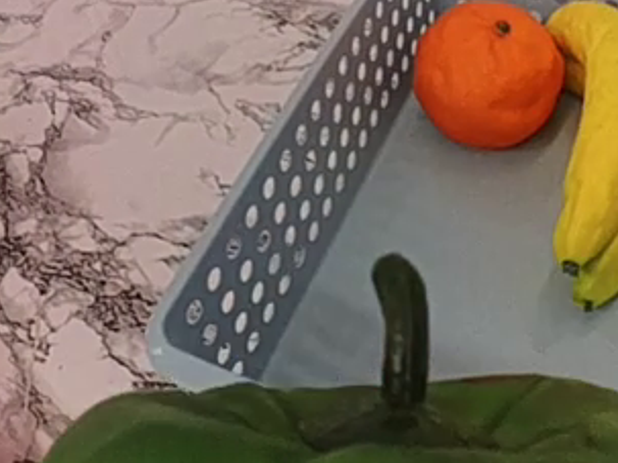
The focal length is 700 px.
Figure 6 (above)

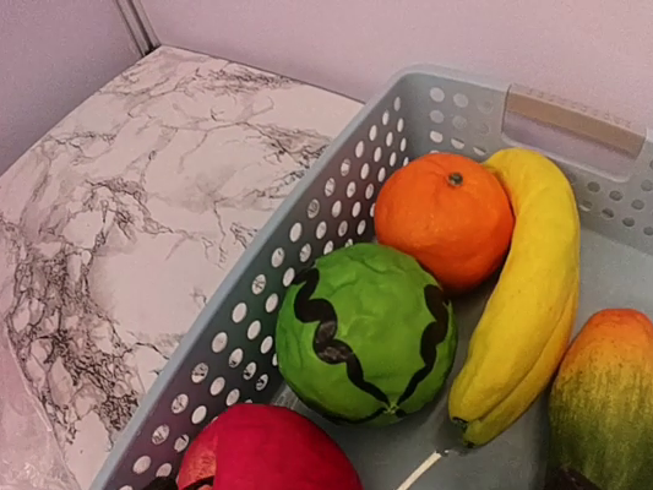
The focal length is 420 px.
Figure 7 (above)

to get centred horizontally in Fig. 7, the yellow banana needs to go left.
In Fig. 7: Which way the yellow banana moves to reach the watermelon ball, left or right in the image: left.
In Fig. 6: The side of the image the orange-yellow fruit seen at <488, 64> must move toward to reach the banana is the right.
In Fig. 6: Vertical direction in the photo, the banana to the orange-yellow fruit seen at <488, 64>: up.
